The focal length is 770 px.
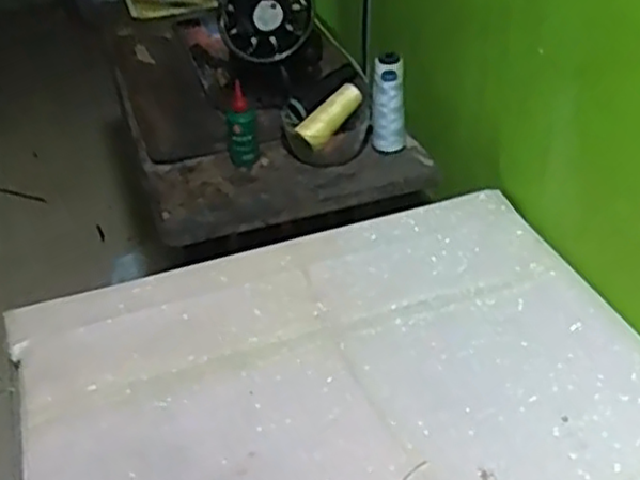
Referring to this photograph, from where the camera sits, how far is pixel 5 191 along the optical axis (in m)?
2.393

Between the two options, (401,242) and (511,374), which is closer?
(511,374)

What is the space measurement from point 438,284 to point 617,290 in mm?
180

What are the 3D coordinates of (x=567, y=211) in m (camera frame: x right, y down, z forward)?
(0.267, -0.031, 0.842)

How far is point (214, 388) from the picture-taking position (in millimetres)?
758

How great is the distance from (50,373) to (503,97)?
602 millimetres

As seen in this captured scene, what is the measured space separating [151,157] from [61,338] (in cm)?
35.6

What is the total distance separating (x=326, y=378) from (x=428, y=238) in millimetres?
234

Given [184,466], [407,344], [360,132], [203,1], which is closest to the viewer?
[184,466]

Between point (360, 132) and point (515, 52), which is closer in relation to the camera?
point (515, 52)

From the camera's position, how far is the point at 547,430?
695mm

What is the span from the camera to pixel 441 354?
2.524 ft

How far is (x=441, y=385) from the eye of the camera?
2.438ft

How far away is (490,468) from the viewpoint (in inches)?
26.19

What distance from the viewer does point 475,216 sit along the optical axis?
0.928 meters

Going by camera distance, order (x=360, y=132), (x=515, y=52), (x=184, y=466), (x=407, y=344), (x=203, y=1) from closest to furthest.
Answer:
(x=184, y=466), (x=407, y=344), (x=515, y=52), (x=360, y=132), (x=203, y=1)

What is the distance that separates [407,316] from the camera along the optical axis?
812 millimetres

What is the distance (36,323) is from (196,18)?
2.334 feet

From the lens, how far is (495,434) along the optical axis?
694 mm

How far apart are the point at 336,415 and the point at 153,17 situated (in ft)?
2.995

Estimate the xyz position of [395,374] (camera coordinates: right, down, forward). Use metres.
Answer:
(0.074, 0.132, 0.758)

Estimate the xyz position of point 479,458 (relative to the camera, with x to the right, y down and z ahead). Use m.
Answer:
(0.138, 0.189, 0.674)

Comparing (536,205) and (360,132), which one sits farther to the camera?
(360,132)
